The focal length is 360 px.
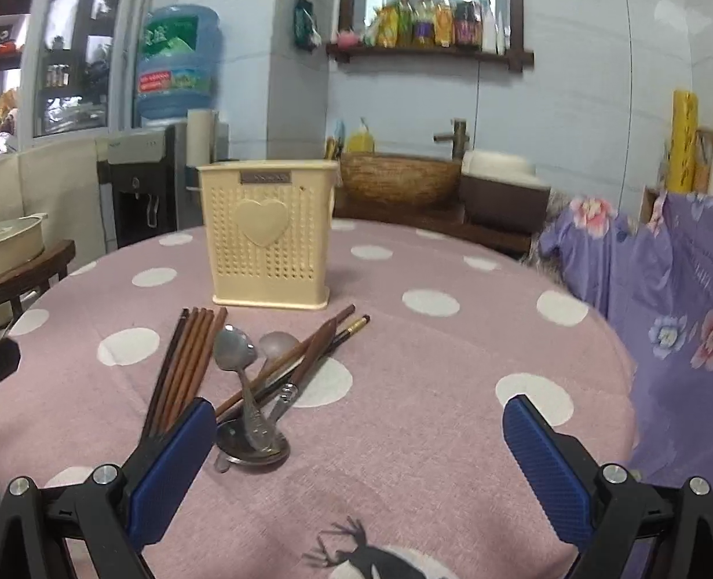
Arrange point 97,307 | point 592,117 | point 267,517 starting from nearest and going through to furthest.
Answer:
point 267,517 < point 97,307 < point 592,117

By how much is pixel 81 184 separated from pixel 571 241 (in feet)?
4.721

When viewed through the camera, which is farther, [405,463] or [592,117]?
[592,117]

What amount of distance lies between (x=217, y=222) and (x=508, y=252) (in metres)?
0.725

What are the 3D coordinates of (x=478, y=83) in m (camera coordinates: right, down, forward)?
(0.444, -0.756, 1.088)

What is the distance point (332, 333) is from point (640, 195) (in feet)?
4.403

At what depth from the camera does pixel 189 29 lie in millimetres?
779

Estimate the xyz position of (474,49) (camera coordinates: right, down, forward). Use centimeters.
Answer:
(40.1, -82.2, 96.6)

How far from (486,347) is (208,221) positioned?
315 millimetres

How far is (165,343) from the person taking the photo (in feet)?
1.014

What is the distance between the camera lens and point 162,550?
12.7 centimetres

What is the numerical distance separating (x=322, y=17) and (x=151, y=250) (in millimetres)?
1163

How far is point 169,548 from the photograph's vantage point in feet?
0.424

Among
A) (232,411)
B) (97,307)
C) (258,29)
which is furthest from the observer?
(258,29)

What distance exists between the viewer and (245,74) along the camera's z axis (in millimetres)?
971

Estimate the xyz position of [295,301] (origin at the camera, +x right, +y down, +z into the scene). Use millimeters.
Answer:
(-67, 14, 392)

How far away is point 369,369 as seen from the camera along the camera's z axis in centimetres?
29.5

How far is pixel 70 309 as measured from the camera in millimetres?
350

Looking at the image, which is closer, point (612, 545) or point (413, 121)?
point (612, 545)

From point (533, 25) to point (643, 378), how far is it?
121.8 centimetres

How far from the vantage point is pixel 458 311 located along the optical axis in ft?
1.327

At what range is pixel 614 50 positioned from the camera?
0.821 m

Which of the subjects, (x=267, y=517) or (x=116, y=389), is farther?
(x=116, y=389)
